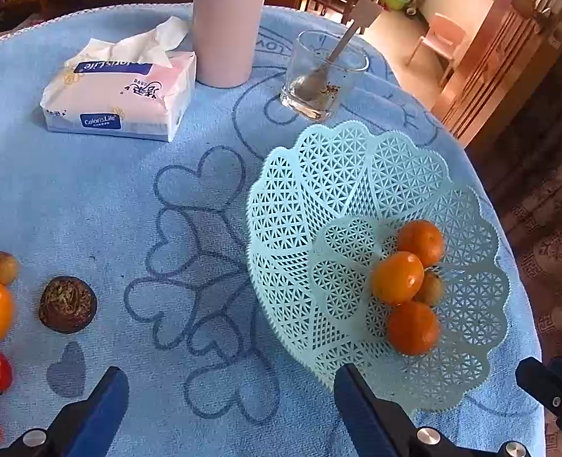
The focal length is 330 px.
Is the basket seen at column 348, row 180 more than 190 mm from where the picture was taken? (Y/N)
Y
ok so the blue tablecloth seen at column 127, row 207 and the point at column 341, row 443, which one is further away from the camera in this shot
the blue tablecloth seen at column 127, row 207
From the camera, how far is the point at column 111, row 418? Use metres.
0.08 m
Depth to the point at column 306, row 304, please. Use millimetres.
224 mm
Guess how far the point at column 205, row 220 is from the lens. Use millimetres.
241 mm
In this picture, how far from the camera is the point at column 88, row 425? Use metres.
0.07 m
